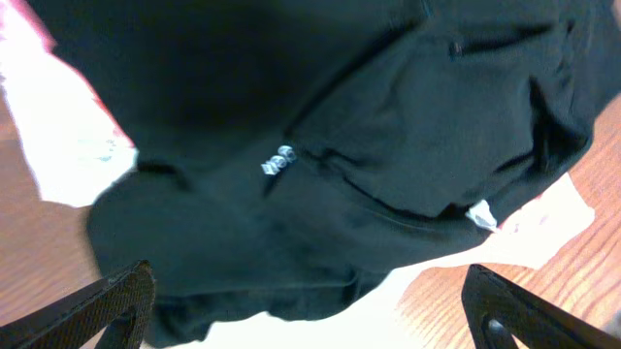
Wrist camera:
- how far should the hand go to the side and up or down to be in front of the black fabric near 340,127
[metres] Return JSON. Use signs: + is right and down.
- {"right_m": 0.021, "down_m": -0.011}
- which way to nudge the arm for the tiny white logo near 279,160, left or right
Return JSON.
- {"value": "left"}
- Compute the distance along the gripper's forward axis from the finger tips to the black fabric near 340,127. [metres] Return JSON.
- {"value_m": 0.135}
